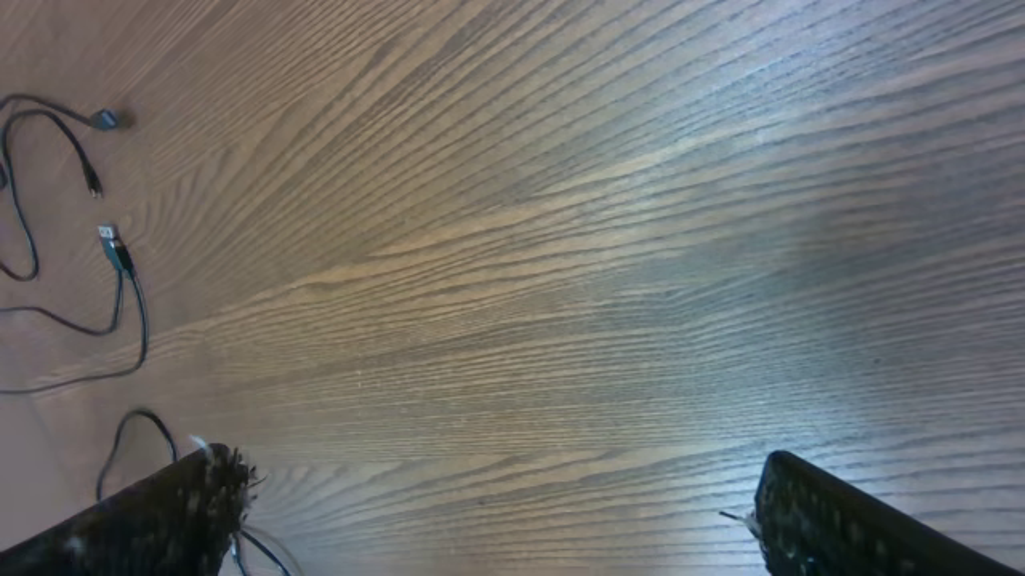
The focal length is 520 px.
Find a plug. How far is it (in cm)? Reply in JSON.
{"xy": [116, 250], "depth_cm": 53.0}
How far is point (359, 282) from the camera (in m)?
0.386
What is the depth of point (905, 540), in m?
0.063
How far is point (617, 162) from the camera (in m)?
0.274
